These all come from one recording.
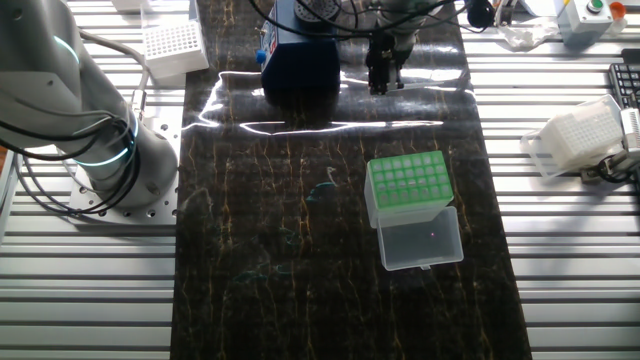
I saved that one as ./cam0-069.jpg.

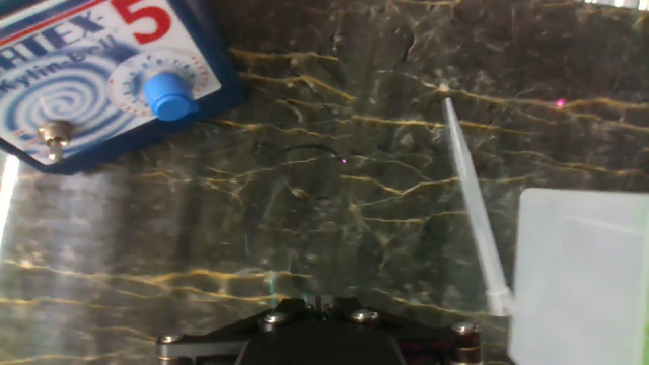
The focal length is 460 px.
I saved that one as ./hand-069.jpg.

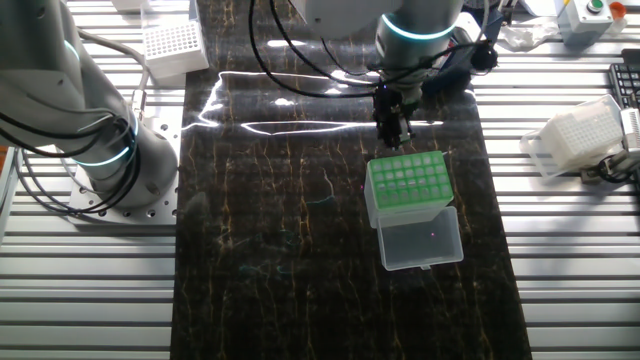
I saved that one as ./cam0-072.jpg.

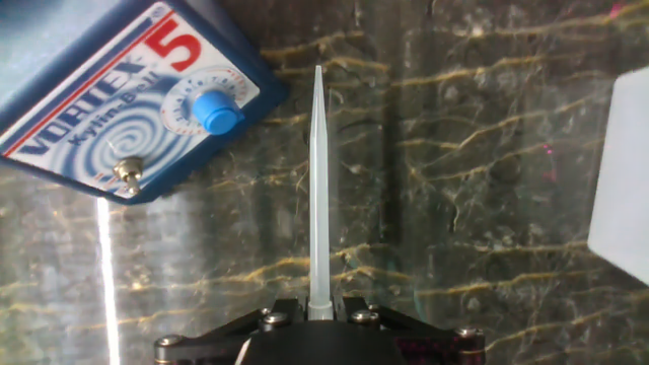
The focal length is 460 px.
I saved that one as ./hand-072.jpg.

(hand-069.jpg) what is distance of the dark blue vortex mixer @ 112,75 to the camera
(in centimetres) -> 22.0 cm
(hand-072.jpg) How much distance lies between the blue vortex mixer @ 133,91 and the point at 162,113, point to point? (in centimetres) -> 2.3 cm
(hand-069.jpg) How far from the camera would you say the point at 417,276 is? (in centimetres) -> 30.3 cm
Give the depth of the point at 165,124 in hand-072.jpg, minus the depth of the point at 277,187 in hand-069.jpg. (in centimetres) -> -4.6 cm
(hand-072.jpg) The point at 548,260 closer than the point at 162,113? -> no
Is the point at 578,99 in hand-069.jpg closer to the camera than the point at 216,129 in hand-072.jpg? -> no
